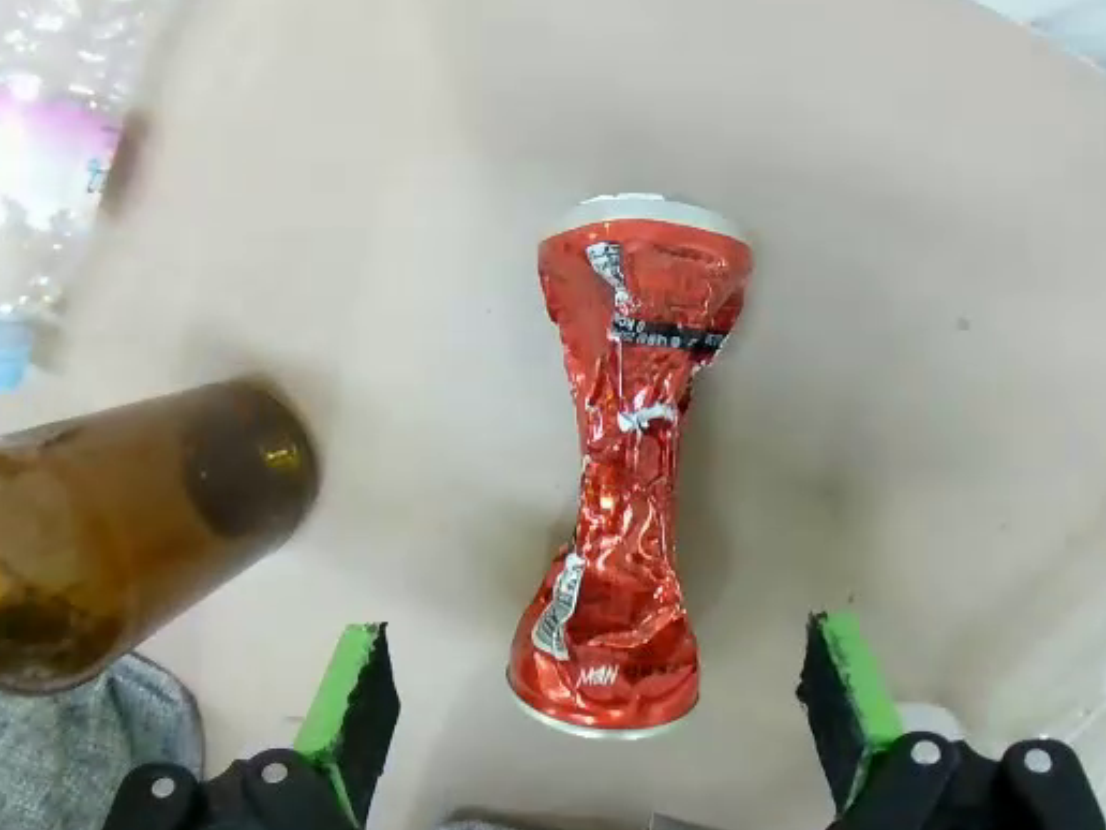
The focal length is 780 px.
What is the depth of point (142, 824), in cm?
7.6
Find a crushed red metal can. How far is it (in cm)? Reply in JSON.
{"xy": [624, 466], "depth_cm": 17.3}
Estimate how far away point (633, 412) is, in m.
0.169
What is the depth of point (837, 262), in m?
0.206
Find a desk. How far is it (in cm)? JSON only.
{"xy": [329, 187], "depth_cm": 21.7}
